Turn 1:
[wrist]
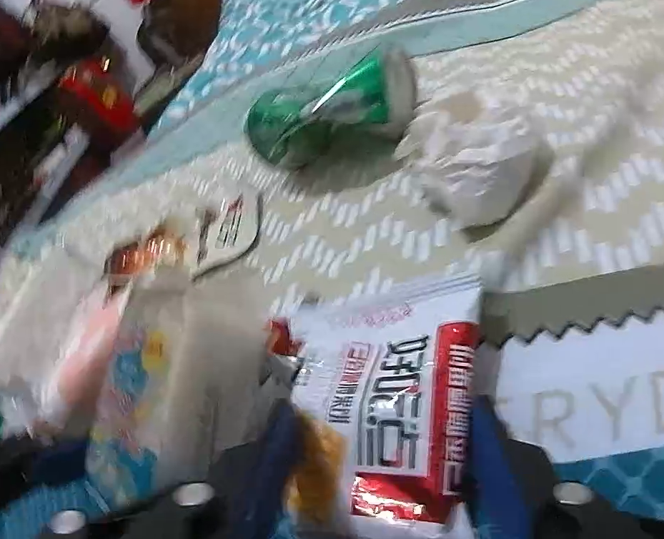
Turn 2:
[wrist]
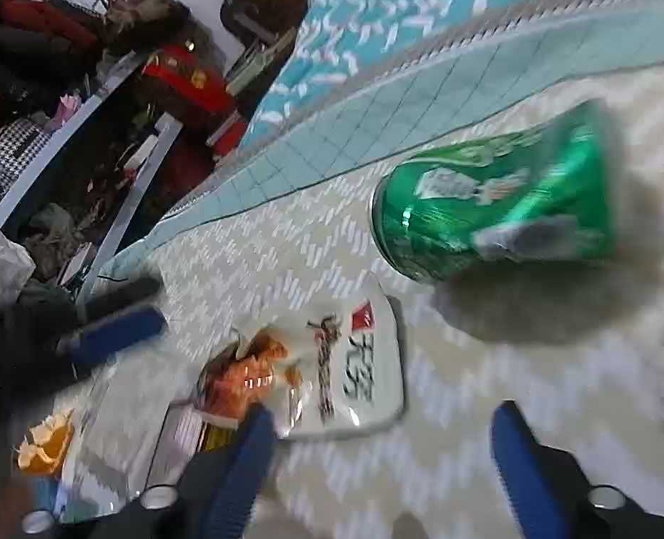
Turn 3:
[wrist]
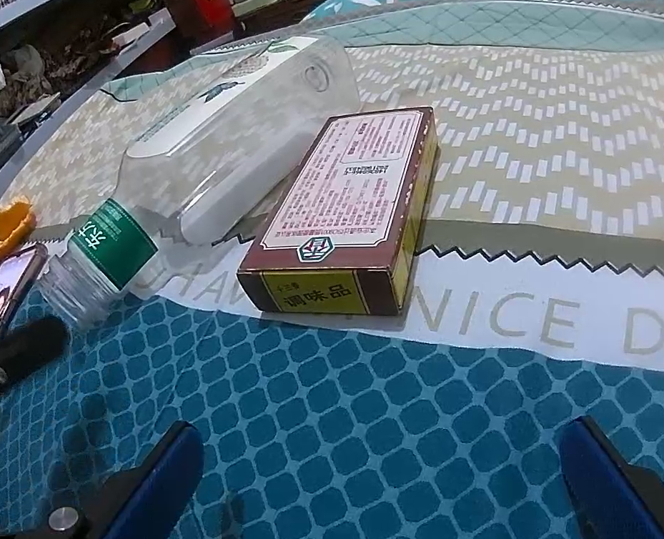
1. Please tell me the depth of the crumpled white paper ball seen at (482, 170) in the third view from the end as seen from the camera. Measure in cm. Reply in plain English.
Around 15.7 cm.
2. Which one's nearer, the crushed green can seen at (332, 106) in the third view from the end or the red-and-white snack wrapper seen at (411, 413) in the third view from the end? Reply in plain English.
The red-and-white snack wrapper is closer to the camera.
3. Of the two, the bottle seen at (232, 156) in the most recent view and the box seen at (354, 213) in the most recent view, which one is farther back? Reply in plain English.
It would be the bottle.
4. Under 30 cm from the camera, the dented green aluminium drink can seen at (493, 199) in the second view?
yes
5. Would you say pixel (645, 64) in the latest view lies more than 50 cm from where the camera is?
no
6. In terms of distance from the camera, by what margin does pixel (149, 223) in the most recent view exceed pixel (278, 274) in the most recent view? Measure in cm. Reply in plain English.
I'd say 3.7 cm.
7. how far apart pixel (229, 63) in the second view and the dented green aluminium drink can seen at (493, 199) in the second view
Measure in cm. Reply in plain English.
Approximately 226.1 cm.
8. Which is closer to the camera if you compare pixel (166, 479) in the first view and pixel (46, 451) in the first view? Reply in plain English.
That would be pixel (166, 479) in the first view.
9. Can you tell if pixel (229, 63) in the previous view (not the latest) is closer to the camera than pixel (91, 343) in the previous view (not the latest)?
no
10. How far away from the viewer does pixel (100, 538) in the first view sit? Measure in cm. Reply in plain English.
That's 6.5 cm.
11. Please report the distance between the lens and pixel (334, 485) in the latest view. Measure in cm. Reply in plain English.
I'd say 12.0 cm.
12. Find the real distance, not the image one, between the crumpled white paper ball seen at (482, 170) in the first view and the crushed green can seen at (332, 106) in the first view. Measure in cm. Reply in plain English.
It comes to 9.9 cm.
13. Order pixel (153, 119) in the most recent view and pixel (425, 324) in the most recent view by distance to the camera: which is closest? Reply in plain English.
Pixel (425, 324) in the most recent view is closest.
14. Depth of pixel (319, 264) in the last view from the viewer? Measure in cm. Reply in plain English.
It's about 15.1 cm away.
